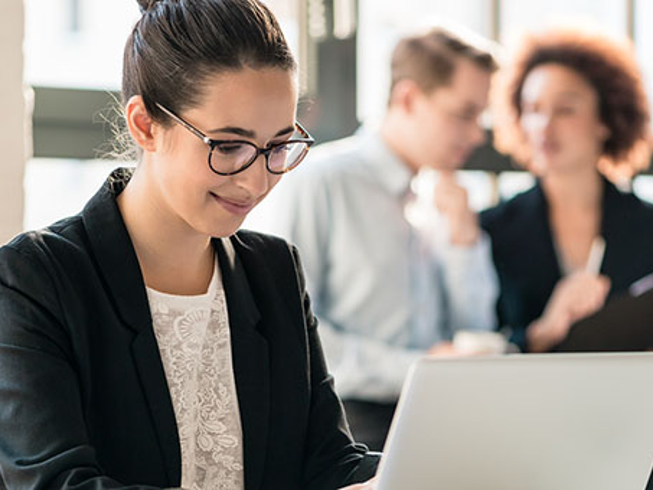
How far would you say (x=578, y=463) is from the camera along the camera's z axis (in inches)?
53.3

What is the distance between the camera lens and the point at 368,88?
11.2 feet

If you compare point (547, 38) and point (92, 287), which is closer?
point (92, 287)

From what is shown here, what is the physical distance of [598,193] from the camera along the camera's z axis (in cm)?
338

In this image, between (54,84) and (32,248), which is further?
(54,84)

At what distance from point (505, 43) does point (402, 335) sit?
931 millimetres

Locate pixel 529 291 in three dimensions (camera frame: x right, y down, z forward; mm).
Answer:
(514, 119, 3265)

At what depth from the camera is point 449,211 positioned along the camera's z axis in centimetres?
317

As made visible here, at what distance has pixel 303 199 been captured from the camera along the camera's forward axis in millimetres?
2897

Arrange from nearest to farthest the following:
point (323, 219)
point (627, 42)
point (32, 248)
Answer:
point (32, 248) → point (323, 219) → point (627, 42)

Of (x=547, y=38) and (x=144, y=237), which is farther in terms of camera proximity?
(x=547, y=38)

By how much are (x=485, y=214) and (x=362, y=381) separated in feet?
2.20

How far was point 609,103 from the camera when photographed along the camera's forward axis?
132 inches

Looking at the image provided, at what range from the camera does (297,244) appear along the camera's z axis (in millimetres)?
2888

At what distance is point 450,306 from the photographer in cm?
314

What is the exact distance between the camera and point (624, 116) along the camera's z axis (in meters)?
3.37

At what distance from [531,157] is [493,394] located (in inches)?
86.5

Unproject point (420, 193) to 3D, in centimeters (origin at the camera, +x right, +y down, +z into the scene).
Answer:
(23, -13, 322)

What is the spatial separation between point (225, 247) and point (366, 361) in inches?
42.4

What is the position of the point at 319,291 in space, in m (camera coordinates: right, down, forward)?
(-0.02, 0.11, 2.91)

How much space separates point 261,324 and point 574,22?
1903 millimetres

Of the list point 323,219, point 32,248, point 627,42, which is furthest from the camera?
point 627,42

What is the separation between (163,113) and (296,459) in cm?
50
